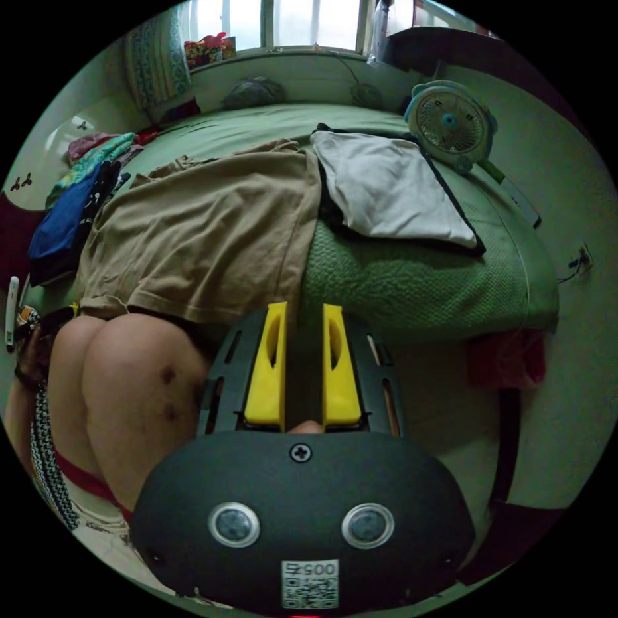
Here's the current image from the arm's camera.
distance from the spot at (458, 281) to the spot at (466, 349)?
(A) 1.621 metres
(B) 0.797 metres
(B)
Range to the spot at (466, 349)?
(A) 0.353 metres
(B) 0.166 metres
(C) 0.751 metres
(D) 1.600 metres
(C)
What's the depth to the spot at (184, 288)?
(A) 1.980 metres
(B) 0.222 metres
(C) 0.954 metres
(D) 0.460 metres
(B)
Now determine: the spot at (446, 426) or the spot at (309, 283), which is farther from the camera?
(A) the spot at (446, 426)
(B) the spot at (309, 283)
(A)
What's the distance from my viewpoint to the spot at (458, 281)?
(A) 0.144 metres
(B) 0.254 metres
(B)
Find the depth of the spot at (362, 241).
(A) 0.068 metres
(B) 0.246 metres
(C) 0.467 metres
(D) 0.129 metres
(B)
